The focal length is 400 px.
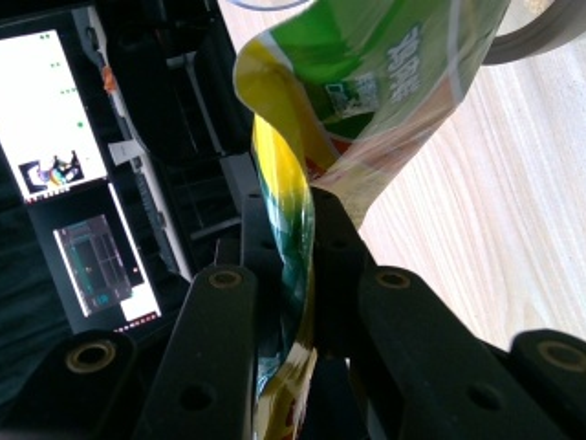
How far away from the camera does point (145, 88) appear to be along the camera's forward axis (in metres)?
1.246

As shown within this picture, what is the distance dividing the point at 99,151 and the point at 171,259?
0.574 m

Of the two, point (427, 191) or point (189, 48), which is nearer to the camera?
point (427, 191)

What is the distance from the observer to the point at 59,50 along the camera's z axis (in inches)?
62.02

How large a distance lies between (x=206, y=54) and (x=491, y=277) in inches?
55.70

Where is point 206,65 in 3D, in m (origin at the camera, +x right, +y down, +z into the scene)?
(-0.334, -0.592, 1.498)

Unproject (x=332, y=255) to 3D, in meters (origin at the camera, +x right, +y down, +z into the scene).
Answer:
(0.008, 0.007, 0.082)

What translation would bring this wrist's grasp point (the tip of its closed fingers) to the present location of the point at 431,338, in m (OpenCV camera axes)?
(0.020, 0.016, -0.051)

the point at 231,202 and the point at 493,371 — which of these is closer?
the point at 493,371

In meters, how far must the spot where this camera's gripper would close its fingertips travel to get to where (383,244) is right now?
0.341

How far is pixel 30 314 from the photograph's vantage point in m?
2.032

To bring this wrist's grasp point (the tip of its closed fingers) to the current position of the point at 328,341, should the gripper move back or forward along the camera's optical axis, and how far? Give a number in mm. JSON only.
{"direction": "back", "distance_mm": 31}

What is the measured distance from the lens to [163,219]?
4.975 ft

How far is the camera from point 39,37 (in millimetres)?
1541

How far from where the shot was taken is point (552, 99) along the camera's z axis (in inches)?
9.27

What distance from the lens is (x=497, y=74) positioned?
25.8 centimetres

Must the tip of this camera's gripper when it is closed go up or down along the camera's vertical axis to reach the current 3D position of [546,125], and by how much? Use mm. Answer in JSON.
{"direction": "up", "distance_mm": 57}

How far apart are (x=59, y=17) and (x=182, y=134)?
85.9cm

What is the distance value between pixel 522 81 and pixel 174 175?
1.924 metres

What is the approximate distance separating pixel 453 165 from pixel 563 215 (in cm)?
8.4

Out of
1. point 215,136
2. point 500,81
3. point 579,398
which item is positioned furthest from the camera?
point 215,136

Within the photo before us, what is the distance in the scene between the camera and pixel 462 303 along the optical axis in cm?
36.2

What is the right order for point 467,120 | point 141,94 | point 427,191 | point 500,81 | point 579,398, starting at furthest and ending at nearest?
point 141,94 → point 427,191 → point 467,120 → point 500,81 → point 579,398

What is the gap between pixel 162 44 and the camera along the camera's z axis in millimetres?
1369

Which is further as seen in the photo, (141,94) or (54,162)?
(54,162)

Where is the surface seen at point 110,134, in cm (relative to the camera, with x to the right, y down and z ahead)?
(-80.6, -37.7, 169.5)

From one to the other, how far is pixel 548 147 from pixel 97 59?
5.754 feet
